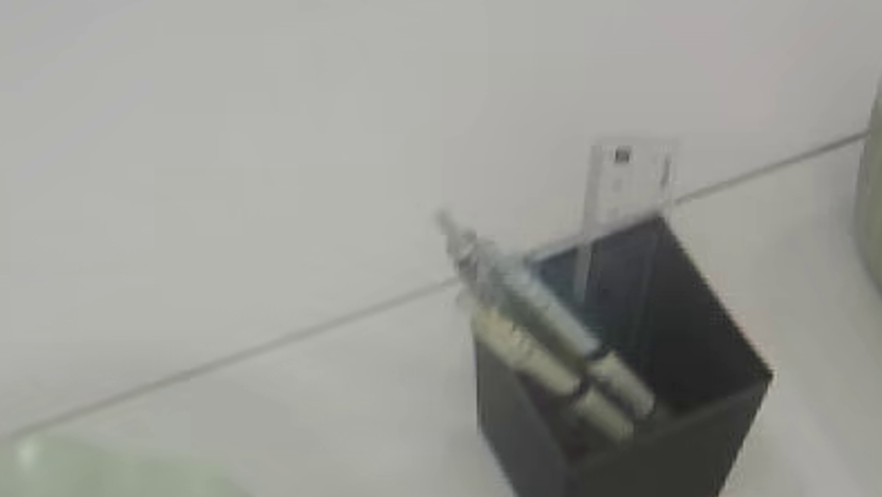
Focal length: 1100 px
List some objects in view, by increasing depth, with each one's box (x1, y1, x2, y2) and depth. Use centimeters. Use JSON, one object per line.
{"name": "white pen", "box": [470, 302, 634, 441], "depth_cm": 33.2}
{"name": "white pen", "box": [437, 213, 658, 421], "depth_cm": 33.5}
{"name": "clear plastic ruler", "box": [573, 137, 681, 304], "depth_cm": 35.5}

